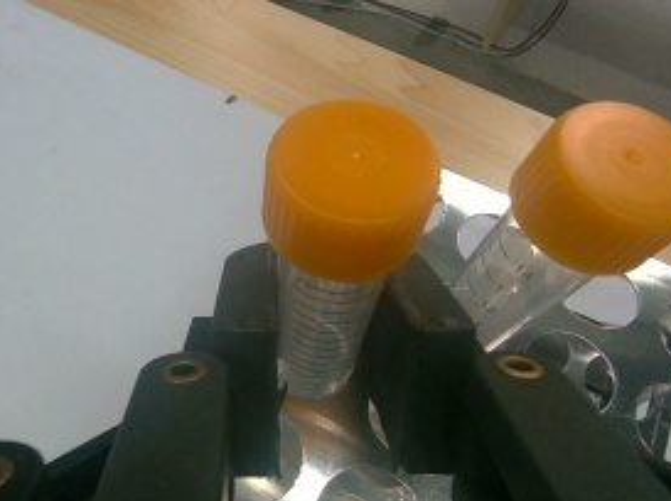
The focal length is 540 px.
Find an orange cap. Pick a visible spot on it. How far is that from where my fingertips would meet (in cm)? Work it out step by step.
Where the fingertips would meet: at (324, 325), depth ≈ 11.2 cm
Orange cap: at (610, 182), depth ≈ 6.2 cm
Forward = object depth − fingertip depth = 6.2 − 11.2 = -5.0 cm
Right of the fingertips ≈ 3.0 cm
Down from the fingertips ≈ -2.0 cm
Distance = √(forward² + right² + down²) = √((-5.0)² + 3.0² + (-2.0)²) = 6.2 cm
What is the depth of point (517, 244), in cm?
7.7
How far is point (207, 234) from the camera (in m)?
0.212
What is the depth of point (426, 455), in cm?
8.5
